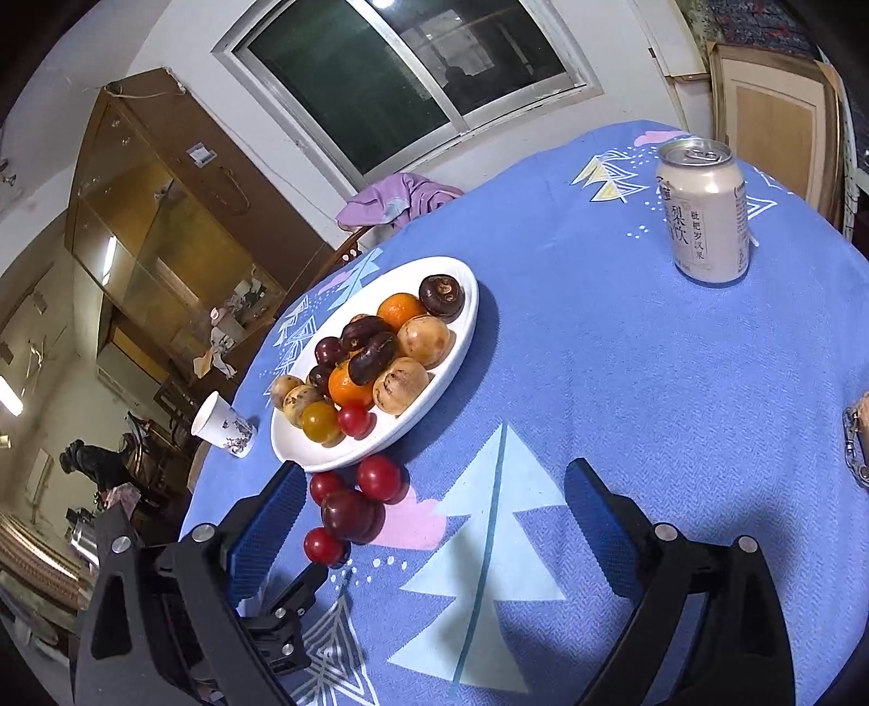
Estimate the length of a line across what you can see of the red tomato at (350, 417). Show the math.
Real size ≈ 2.9 cm
Edge pixels: (339, 410), (369, 430)
Size in the image = √((369 - 339)² + (430 - 410)²) = 36 px
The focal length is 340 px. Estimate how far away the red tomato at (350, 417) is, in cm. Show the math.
Depth = focal length · real size / size in the image = 340 · 2.9 / 36 = 27.4 cm
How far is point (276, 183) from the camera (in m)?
1.226
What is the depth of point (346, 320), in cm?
40.8
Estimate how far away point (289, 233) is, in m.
1.271
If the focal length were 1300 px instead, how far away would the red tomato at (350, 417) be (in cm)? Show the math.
Depth = focal length · real size / size in the image = 1300 · 2.9 / 36 = 104.7 cm
